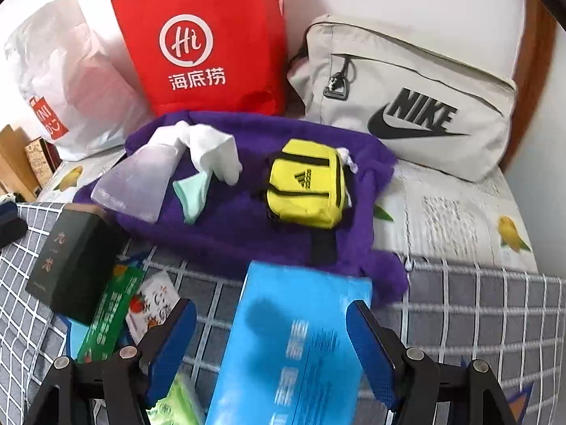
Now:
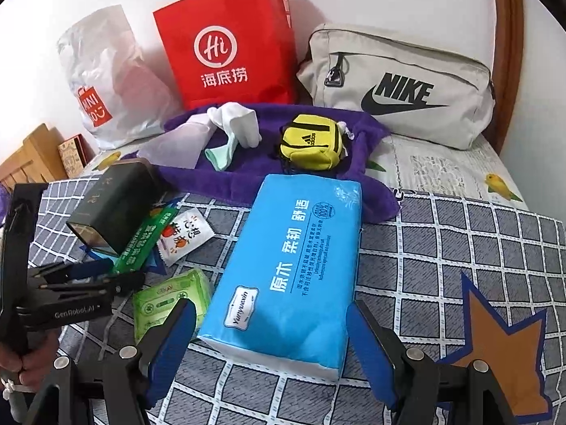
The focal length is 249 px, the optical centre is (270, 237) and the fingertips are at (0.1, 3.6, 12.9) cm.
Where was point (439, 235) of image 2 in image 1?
[447, 320]
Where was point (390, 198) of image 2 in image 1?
[399, 273]
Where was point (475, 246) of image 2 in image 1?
[481, 326]
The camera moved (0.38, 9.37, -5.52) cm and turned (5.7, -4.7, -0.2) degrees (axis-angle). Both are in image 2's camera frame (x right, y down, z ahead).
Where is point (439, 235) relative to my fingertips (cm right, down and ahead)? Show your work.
Match in image 1: (447, 320)
Lens distortion: too large to triangulate
Estimated depth ≈ 20.9 cm
Right of the camera ≈ 17.0 cm
Down from the camera ≈ -0.2 cm
Offset = (right, down, depth) - fingertips = (17.0, -0.2, 20.9) - (0.1, 3.6, 12.9) = (16.9, -3.8, 8.0) cm
Between the fingers? no
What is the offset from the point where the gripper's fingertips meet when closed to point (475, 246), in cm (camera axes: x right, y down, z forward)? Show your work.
Match in image 1: (481, 326)
Lens distortion: too large to triangulate
Estimated depth ≈ 19.4 cm
Right of the camera ≈ 21.4 cm
Down from the camera ≈ 0.9 cm
Offset = (right, down, depth) - fingertips = (21.4, 0.9, 19.4) - (0.1, 3.6, 12.9) = (21.3, -2.7, 6.5) cm
Between the fingers? no
